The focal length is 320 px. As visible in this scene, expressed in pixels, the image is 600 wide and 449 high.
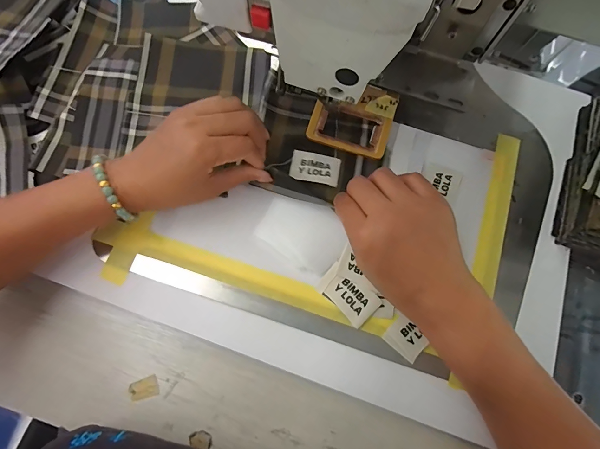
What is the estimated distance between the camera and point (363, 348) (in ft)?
0.971

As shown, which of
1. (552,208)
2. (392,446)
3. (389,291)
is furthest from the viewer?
(552,208)

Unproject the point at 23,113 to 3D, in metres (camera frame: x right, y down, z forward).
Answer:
(-0.282, -0.113, 0.328)

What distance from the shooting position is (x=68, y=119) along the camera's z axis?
1.093ft

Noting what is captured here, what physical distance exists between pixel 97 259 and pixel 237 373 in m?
0.172

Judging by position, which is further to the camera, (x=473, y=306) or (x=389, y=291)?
(x=389, y=291)

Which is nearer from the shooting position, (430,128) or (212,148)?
(212,148)

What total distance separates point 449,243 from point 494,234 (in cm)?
12.4

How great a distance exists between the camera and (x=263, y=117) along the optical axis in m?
0.342

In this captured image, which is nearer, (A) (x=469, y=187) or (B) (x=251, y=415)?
(B) (x=251, y=415)

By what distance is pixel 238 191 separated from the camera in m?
0.326

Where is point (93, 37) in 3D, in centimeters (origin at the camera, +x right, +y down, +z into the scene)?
(-23.7, -21.5, 36.9)

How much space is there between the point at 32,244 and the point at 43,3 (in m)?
0.305

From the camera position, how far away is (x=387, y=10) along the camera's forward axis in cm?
17.6

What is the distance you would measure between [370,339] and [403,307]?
6.5cm

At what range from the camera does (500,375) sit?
22.1cm

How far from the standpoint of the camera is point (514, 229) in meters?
0.329

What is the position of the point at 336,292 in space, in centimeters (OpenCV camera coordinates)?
(3.4, 6.4, 30.1)

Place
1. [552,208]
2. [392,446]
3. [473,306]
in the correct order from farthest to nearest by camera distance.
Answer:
[552,208] > [392,446] > [473,306]

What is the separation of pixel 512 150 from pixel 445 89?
10.0cm

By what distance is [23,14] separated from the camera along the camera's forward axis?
35.7cm

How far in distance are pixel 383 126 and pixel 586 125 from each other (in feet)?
0.730

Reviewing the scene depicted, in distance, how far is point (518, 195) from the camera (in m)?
0.338
